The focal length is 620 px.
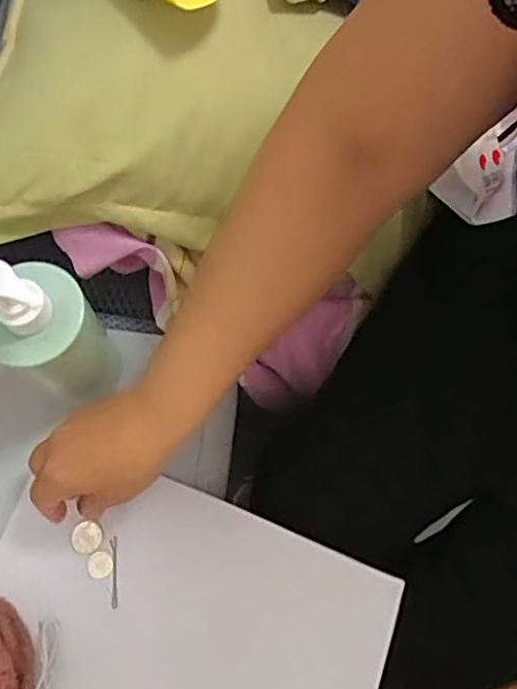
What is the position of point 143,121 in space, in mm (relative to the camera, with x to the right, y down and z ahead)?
(-77, -150, 404)

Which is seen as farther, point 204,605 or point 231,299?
point 204,605

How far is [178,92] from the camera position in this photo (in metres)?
0.407

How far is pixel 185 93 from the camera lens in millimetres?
409

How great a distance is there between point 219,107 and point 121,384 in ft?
0.801

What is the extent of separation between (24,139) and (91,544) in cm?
30.0

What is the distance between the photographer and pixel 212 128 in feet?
1.391

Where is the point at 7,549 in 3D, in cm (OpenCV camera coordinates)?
(-18.9, 15.3, 47.7)

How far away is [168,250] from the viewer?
472mm

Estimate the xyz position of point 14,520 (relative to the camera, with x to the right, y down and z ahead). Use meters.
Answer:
(-0.187, 0.133, 0.483)

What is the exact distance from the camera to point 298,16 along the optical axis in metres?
0.433

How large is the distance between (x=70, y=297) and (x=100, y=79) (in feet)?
0.481

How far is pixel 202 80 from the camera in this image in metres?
0.412

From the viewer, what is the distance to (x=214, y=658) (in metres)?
0.479

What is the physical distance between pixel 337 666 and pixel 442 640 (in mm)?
79

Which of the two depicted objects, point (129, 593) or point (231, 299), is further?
point (129, 593)

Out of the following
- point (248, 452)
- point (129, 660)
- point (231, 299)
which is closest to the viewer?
point (231, 299)

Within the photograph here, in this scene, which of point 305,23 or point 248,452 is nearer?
point 305,23

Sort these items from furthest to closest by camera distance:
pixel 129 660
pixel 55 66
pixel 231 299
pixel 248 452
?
pixel 248 452
pixel 129 660
pixel 55 66
pixel 231 299

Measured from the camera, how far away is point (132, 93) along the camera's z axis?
0.398 meters

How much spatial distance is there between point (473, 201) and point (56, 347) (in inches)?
12.58

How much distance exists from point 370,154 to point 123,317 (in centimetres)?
29.7

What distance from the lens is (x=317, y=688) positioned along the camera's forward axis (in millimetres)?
473
